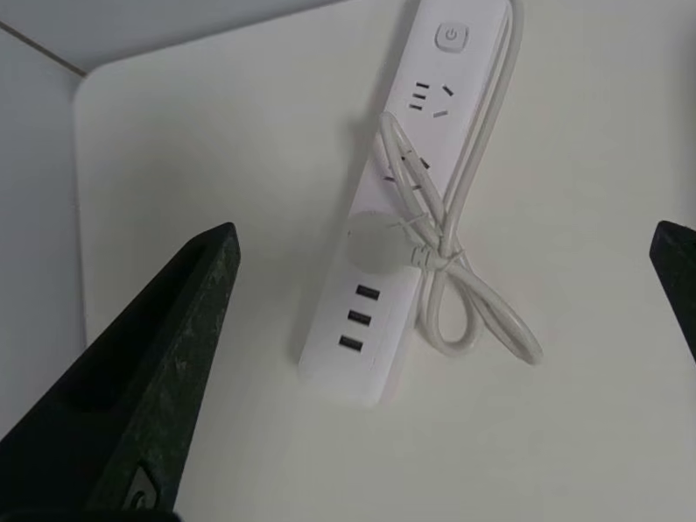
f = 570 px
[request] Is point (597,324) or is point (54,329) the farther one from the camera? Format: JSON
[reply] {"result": "point (54,329)"}
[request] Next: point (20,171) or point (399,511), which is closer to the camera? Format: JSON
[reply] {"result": "point (399,511)"}
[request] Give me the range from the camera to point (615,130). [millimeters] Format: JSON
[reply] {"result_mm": 312}
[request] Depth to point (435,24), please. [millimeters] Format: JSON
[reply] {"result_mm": 320}
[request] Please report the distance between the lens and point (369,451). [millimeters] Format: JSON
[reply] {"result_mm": 326}
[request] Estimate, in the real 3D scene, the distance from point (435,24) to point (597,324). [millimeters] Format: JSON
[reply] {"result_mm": 193}
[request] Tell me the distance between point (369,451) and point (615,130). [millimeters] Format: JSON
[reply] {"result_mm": 233}
